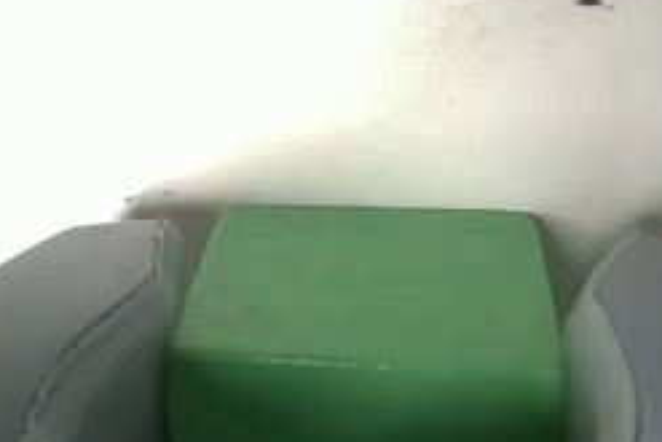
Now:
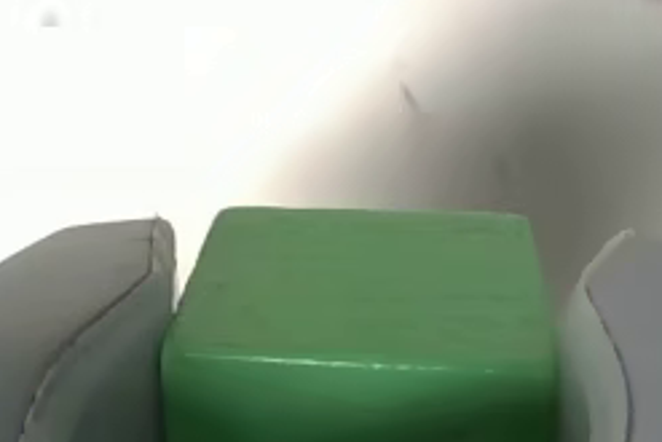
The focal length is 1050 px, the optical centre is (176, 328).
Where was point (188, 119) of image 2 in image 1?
out of view
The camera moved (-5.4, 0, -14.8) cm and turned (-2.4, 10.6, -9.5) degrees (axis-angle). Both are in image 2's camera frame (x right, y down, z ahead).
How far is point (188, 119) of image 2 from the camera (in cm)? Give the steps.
Match in image 1: out of view, so can't triangulate
Estimated depth ≈ 27.5 cm
